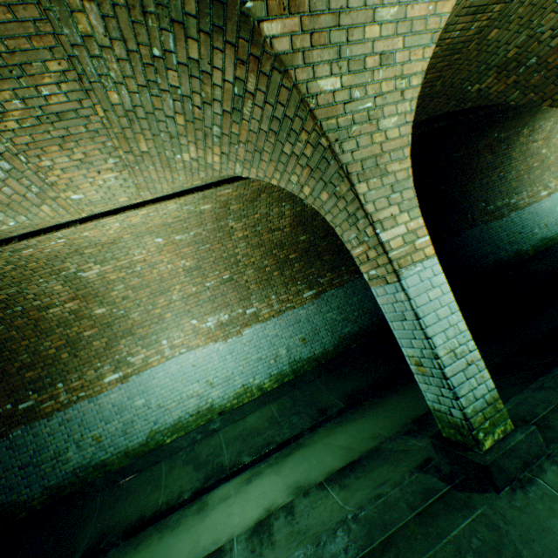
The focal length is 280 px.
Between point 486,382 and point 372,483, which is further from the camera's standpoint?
point 372,483

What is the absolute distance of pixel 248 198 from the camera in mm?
5633

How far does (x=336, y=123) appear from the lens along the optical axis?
2283 millimetres

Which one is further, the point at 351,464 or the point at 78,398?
the point at 78,398

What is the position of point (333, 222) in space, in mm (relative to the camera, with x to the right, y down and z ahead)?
(577, -595, 2953)

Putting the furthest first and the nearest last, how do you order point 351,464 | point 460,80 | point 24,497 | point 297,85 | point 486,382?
point 24,497, point 460,80, point 351,464, point 486,382, point 297,85

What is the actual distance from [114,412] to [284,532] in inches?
184

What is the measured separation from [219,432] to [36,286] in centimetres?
468

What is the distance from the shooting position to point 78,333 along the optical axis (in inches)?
234

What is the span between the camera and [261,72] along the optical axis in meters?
2.10

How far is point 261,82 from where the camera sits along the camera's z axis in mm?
2174

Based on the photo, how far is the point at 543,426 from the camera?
8.63 feet

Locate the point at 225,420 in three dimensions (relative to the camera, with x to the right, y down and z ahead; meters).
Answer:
(-1.23, 3.26, 6.41)

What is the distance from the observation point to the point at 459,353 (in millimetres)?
2463

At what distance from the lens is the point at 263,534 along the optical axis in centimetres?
323

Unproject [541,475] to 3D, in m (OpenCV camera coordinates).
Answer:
(2.06, 1.54, 2.18)

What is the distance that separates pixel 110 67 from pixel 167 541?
19.1 ft

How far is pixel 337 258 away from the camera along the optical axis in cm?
785

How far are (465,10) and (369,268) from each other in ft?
11.2

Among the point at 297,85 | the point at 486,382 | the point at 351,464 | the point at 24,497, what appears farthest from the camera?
the point at 24,497

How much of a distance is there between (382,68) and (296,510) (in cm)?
473

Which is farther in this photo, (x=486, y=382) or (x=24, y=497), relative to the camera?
(x=24, y=497)

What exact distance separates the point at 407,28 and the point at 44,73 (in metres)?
2.88
